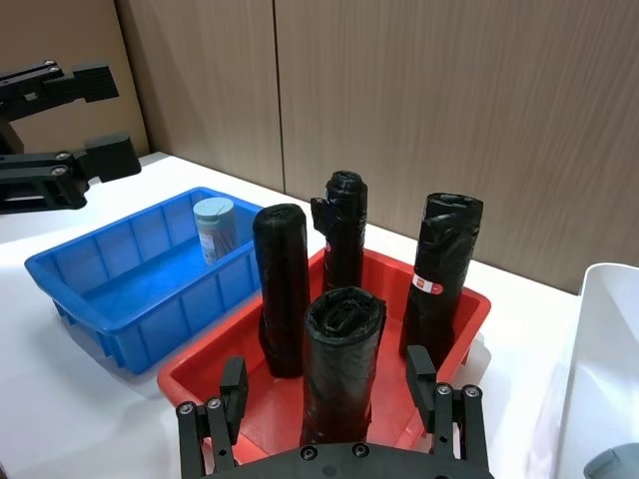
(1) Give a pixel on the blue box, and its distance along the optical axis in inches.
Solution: (x=109, y=300), 17.9 inches
